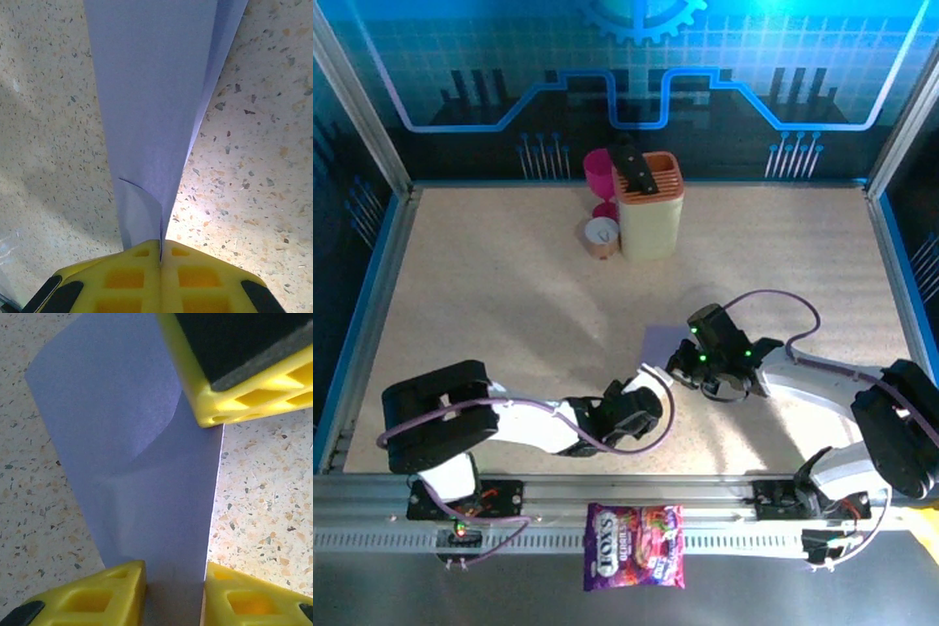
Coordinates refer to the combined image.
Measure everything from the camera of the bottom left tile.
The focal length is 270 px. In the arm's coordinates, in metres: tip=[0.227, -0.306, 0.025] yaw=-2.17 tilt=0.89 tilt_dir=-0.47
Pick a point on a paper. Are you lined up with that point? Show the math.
Paper: at (139, 464)
Spot straight below the gripper: (170, 576)
Offset right in the picture ~ -0.014 m
Offset up in the picture ~ 0.046 m
Picture right, in the arm's axes = (cos(yaw), sin(yaw)) = (cos(-2.17), sin(-2.17)) = (-0.564, -0.826)
Picture up, in the arm's axes = (-sin(yaw), cos(yaw)) = (0.826, -0.564)
Move = offset right * picture right + offset up * picture up = -0.014 * (-0.564, -0.826) + 0.046 * (0.826, -0.564) = (0.046, -0.014) m
Target = tip + move = (0.227, -0.306) + (0.046, -0.014) = (0.273, -0.320) m
Distance to move = sqrt(0.046**2 + (-0.014)**2) = 0.048 m
Lined up (within 0.02 m)? 0.048 >= 0.02, so no
